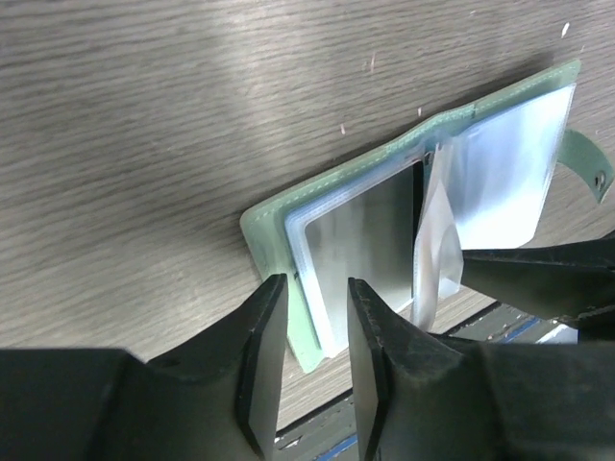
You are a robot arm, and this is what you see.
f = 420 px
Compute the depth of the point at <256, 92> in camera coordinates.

Around 118 millimeters.

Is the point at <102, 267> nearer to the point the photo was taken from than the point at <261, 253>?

yes

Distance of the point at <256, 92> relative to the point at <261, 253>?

The distance is about 58 millimeters.

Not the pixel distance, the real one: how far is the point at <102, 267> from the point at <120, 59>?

Looks like 60 millimeters.

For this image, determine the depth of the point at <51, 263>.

The camera is 116 millimeters from the point at <51, 263>.

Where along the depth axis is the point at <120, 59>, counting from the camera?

I'd say 97 millimeters.

